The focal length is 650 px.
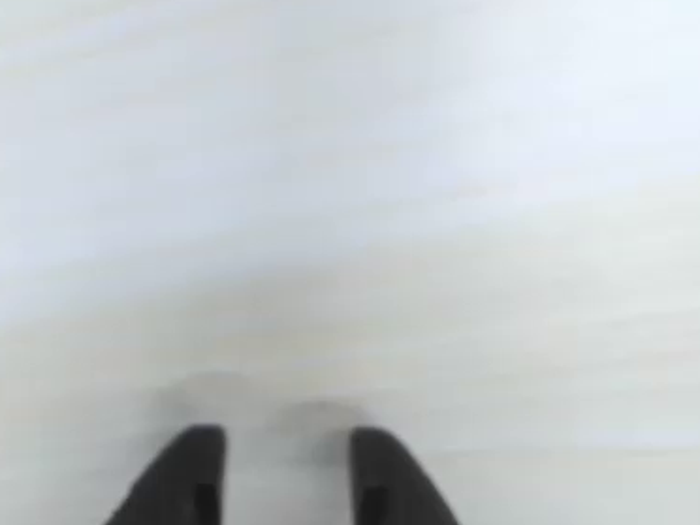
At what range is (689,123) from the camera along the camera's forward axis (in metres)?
0.11

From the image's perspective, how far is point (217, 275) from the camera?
0.11 metres

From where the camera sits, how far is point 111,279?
113 millimetres

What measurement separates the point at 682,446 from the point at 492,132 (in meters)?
0.06

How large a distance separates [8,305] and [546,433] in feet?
0.32

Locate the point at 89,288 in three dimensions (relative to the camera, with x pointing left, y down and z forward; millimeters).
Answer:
(47, 5, 112)

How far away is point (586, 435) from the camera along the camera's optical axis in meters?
0.12

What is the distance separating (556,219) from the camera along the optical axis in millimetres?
114

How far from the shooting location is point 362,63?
0.11 m

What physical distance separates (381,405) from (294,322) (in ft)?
0.07

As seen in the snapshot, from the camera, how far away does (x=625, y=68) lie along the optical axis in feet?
0.37

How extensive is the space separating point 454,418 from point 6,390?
3.17 inches

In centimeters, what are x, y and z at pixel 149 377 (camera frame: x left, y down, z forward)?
(3.6, 2.1, 11.4)

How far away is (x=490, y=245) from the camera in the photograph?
0.11 metres

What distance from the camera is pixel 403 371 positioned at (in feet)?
0.38

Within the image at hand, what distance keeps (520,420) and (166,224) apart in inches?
2.67

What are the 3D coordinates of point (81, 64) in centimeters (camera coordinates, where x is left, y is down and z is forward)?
(4.7, -3.5, 10.9)

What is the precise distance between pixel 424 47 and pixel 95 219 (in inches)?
2.52
